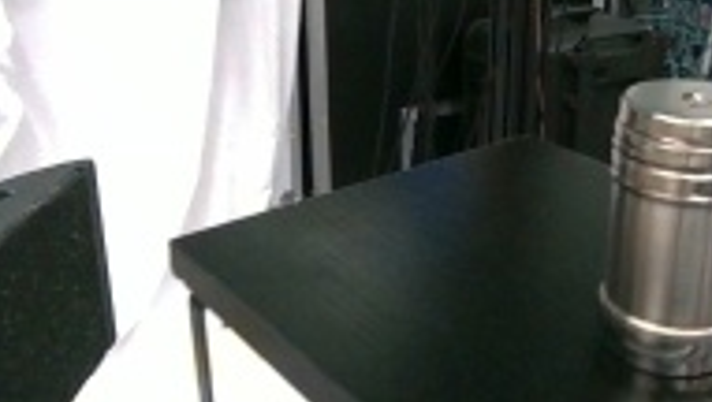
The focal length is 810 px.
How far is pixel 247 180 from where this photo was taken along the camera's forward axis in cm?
191.4

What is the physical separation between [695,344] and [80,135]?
169.4 cm

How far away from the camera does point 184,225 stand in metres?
1.831

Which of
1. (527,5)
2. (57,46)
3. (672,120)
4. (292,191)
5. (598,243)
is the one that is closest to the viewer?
(672,120)

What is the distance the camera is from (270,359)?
27.1cm

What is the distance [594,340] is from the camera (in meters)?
0.252

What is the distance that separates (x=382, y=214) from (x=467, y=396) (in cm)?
12.4

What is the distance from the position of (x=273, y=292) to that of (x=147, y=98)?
1571mm

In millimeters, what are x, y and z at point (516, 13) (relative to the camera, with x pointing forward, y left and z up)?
(1376, -281, 329)

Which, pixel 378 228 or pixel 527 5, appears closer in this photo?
pixel 378 228

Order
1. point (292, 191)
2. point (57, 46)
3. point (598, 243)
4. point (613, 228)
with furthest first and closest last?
point (292, 191)
point (57, 46)
point (598, 243)
point (613, 228)

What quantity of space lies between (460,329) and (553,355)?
31 millimetres

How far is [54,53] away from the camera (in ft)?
5.558

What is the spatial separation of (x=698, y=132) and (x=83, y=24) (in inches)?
65.73

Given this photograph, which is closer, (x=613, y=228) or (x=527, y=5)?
(x=613, y=228)

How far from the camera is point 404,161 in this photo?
2233mm

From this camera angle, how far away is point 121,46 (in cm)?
174.2

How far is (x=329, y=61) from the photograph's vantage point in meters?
2.018

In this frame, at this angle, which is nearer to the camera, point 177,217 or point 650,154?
point 650,154

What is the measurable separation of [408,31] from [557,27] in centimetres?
39.0

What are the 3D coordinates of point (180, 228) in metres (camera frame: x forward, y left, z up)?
(1.826, 0.379, -0.058)

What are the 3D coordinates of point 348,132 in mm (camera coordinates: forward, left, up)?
(2118, 15, 182)

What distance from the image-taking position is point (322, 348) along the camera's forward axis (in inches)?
10.07
